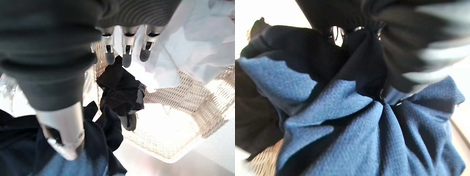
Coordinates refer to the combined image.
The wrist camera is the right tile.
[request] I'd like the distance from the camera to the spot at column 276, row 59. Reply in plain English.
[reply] The spot at column 276, row 59 has a depth from the camera of 0.07 m.
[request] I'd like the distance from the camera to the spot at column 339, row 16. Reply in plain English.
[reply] The spot at column 339, row 16 has a depth from the camera of 0.07 m.
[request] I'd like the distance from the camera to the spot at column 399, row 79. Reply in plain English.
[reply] The spot at column 399, row 79 has a depth from the camera of 0.07 m.
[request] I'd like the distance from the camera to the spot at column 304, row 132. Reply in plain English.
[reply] The spot at column 304, row 132 has a depth from the camera of 0.07 m.
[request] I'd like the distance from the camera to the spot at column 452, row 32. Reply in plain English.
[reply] The spot at column 452, row 32 has a depth from the camera of 0.04 m.
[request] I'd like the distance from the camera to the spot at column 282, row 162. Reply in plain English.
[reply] The spot at column 282, row 162 has a depth from the camera of 0.06 m.
